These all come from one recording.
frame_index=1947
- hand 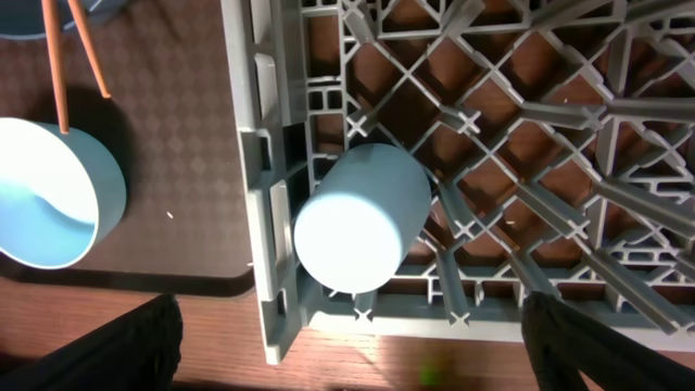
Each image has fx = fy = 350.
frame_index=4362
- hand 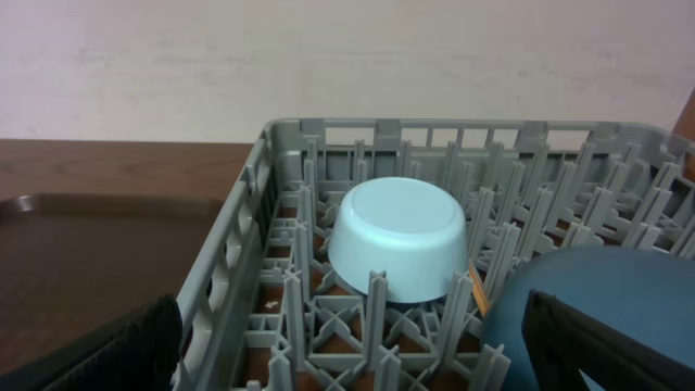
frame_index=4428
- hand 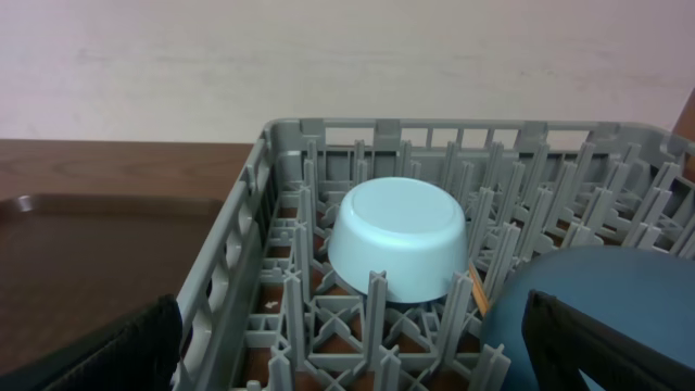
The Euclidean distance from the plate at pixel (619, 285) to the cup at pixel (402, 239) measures 13 cm.
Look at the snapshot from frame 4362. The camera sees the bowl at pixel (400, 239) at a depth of 24 cm.
